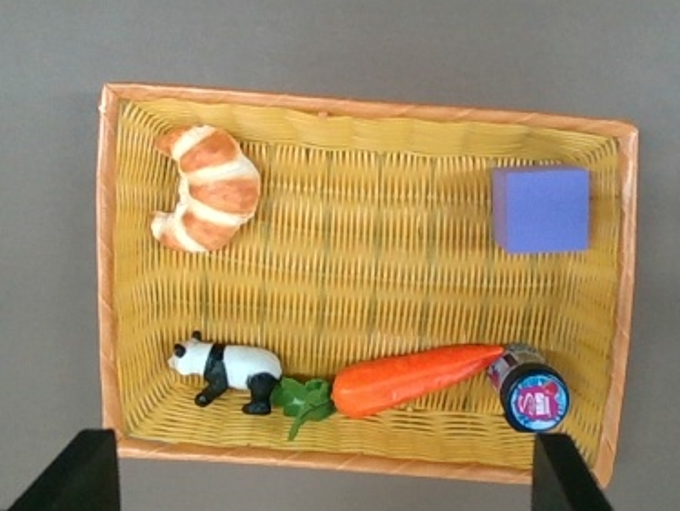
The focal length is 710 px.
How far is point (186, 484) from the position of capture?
633mm

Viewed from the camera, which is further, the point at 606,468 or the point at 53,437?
the point at 53,437

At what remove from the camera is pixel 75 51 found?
1.878ft

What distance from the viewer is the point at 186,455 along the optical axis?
1.828 feet

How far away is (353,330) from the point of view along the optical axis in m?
0.60

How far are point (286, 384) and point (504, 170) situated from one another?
0.25 metres

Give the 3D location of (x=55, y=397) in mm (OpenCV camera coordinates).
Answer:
(-244, 121, 624)

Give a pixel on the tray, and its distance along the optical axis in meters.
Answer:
(110,291), 0.542 meters

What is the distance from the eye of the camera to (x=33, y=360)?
61.9 cm

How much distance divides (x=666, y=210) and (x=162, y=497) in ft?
1.63

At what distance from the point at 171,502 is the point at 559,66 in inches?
19.63

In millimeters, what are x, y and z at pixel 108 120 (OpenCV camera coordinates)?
(-171, -100, 522)

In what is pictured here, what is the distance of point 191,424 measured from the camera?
1.903 ft

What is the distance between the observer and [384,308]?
0.59 metres

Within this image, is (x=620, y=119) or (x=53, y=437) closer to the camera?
(x=620, y=119)

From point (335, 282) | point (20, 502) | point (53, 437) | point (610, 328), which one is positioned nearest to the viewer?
point (20, 502)

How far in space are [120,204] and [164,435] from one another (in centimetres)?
18.4

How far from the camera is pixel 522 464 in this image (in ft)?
1.84
